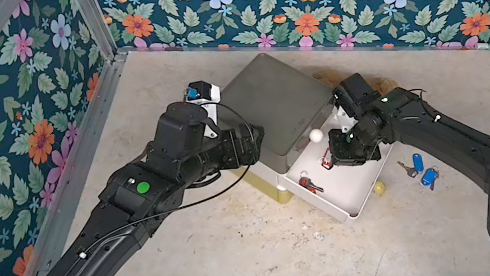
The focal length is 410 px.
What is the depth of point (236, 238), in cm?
88.1
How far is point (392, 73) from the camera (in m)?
1.218
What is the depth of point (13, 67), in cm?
85.8
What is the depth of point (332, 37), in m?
1.246
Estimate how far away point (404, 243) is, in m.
0.874
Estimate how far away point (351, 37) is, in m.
1.242
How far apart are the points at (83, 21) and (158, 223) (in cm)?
82.0
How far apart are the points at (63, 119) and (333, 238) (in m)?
0.732
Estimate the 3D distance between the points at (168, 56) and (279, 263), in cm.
68.2
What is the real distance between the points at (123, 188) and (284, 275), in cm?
45.9
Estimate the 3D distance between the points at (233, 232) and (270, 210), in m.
0.093
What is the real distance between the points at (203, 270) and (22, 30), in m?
0.637
